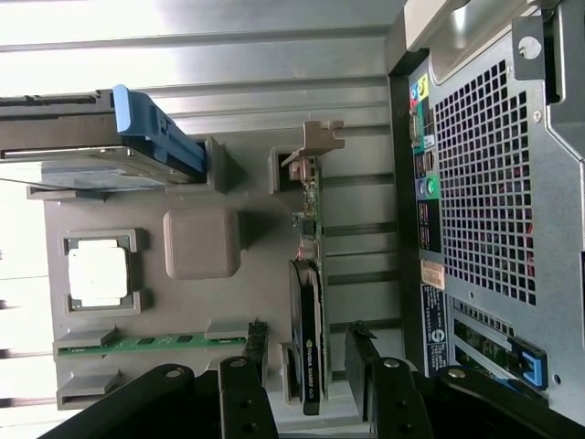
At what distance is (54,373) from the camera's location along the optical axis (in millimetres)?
290

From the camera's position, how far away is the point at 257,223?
287mm

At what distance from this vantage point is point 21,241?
0.936 feet

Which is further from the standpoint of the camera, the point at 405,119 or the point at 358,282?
the point at 358,282

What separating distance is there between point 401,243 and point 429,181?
0.177 ft

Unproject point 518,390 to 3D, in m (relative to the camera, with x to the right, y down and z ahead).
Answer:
(0.104, 0.076, 0.162)

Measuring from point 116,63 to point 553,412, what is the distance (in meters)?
0.331

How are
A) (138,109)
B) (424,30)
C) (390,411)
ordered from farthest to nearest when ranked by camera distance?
1. (424,30)
2. (138,109)
3. (390,411)

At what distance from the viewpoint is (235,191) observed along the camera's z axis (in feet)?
0.936

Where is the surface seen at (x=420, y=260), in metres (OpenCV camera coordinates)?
(0.098, 0.028, 0.272)

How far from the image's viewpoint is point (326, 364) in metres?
0.215

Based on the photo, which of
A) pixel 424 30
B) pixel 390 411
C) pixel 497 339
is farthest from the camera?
pixel 424 30

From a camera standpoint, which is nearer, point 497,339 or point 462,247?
point 497,339

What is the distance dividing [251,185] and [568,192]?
206 millimetres

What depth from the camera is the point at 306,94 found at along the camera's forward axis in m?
0.288

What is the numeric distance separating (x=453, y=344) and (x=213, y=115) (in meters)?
0.257

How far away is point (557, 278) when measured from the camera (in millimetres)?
138

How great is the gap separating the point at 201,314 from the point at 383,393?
22.2 cm

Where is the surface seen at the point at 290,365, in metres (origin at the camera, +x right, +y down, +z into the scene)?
(-0.001, 0.101, 0.256)

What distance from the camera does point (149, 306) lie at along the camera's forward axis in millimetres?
283

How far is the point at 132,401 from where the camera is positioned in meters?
0.083

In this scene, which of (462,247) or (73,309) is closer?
(462,247)

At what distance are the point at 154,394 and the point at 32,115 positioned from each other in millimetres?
111
